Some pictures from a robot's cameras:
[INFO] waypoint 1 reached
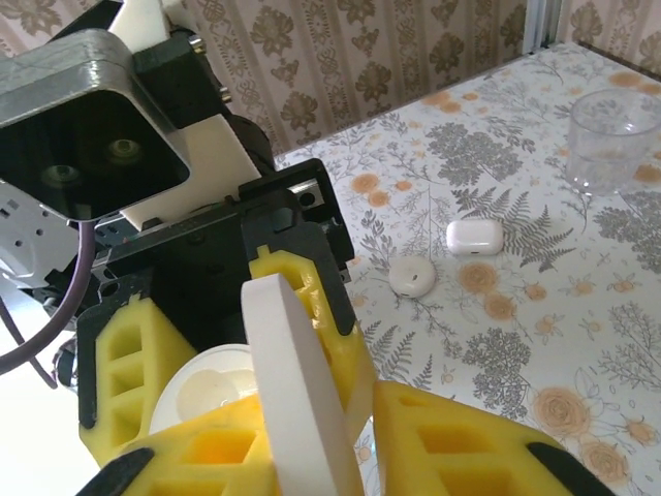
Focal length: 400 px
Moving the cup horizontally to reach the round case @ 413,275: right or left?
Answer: left
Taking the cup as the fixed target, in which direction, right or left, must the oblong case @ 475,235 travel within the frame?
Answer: right
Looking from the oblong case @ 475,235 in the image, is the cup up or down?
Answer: up
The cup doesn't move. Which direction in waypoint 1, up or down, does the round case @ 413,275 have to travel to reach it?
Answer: up
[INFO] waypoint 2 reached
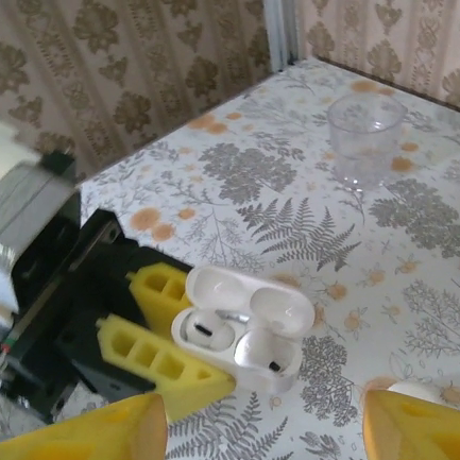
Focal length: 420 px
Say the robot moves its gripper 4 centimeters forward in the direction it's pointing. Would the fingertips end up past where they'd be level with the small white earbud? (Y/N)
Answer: N
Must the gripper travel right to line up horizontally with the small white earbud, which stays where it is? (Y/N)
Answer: N
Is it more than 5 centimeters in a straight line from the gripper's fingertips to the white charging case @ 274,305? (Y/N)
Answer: Y
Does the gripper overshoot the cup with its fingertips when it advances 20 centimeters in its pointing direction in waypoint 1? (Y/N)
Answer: N
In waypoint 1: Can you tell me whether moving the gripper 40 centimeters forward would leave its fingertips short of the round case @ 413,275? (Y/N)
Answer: N
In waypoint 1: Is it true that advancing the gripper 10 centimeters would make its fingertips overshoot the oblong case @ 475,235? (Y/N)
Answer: N
